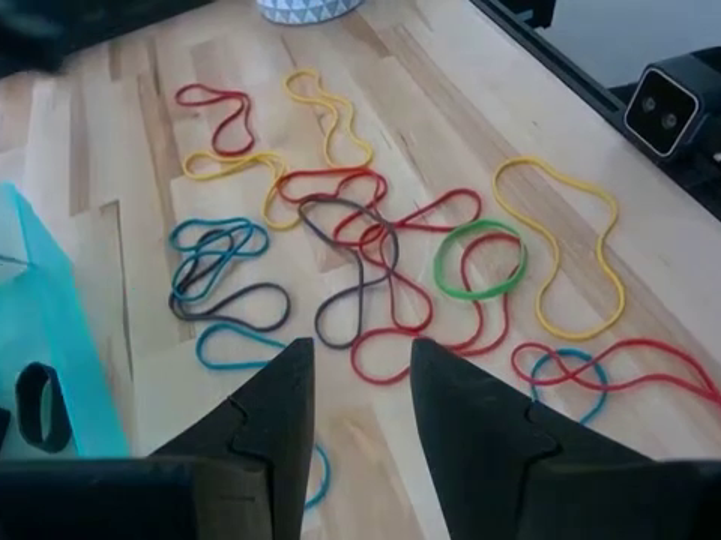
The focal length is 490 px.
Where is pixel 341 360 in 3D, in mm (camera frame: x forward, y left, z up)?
(278, 11, -52)

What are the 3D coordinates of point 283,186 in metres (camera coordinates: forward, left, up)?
(0.364, 0.059, 0.063)

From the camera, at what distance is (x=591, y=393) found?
25.3 centimetres

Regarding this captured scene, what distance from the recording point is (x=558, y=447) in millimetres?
63

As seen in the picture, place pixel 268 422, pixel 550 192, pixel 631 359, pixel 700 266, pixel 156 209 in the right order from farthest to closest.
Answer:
pixel 156 209 → pixel 550 192 → pixel 700 266 → pixel 631 359 → pixel 268 422

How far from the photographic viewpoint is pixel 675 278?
284mm

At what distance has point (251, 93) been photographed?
1.438ft

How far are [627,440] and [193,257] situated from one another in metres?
0.277

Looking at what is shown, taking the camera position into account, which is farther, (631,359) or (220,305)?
(220,305)

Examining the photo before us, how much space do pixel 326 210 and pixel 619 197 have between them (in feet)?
0.620

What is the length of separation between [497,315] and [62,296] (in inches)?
10.37

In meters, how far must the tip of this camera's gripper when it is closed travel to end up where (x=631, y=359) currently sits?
0.206

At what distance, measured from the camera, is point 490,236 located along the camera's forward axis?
0.315 meters

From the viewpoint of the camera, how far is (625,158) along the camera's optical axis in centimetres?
33.9

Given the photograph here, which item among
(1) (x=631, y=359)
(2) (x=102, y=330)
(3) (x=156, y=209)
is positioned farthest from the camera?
(3) (x=156, y=209)

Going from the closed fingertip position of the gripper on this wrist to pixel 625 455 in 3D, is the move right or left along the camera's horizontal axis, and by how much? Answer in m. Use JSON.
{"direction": "right", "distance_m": 0.032}

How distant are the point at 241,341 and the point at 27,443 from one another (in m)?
0.130

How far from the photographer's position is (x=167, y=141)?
0.416 meters

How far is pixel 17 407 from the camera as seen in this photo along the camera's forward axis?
26.3 cm

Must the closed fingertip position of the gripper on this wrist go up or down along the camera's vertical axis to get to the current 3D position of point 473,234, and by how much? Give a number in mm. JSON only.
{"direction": "up", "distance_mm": 43}

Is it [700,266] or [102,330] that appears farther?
[102,330]

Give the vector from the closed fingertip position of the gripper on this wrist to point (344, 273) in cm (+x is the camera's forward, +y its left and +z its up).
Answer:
(20.2, 1.2, 1.8)

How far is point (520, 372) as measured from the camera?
26.1 cm

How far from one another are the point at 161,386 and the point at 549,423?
0.261 meters

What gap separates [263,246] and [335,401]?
0.123 m

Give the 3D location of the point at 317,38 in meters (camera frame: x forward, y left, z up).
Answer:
(0.478, 0.043, 0.229)

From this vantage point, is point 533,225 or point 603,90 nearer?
point 533,225
